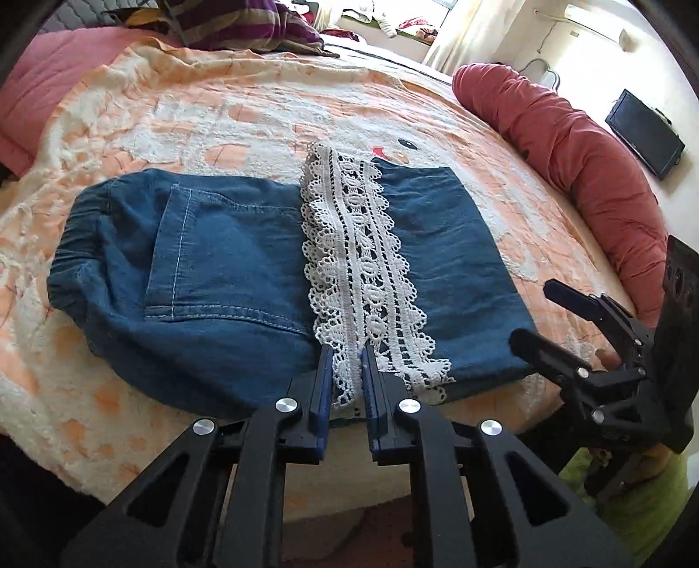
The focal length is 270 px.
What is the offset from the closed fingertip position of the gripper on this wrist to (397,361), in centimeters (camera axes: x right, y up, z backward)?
(2.7, -0.3, -0.6)

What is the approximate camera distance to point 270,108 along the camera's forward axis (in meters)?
0.318

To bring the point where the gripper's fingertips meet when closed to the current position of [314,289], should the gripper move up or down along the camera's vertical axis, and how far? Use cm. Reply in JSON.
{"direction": "up", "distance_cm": 3.4}

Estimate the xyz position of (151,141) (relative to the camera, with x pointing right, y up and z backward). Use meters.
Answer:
(-0.221, 0.166, -0.209)

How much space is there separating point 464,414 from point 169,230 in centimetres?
21.8

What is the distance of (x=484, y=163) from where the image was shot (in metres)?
0.446

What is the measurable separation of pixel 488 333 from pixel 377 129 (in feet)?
1.117

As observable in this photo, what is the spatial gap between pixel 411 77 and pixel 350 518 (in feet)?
3.922

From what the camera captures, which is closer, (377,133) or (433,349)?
(433,349)

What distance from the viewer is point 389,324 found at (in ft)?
0.488

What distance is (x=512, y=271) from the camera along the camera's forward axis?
25.0 centimetres

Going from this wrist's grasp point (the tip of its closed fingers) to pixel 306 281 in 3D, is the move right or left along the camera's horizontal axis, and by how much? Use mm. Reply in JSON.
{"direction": "left", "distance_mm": 24}

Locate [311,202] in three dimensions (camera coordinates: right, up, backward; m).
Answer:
(-0.025, 0.060, -0.182)

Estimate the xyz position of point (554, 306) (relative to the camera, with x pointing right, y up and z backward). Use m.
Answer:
(0.247, -0.021, -0.249)

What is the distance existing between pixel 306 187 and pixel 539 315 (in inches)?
10.19

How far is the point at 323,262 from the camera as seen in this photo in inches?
6.18

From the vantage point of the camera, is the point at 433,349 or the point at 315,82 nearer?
the point at 433,349

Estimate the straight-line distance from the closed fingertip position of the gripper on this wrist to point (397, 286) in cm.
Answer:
6.0

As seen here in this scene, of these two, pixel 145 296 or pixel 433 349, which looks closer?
pixel 145 296

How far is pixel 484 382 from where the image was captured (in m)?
0.151

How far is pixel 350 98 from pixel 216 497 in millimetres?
556

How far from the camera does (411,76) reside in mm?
811

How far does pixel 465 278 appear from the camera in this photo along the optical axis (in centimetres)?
19.1

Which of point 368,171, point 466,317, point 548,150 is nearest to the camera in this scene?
point 466,317

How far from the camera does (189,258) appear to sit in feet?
0.387

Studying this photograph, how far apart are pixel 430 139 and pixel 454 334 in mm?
397

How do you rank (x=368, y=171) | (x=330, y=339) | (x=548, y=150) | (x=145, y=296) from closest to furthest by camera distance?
(x=145, y=296), (x=330, y=339), (x=368, y=171), (x=548, y=150)
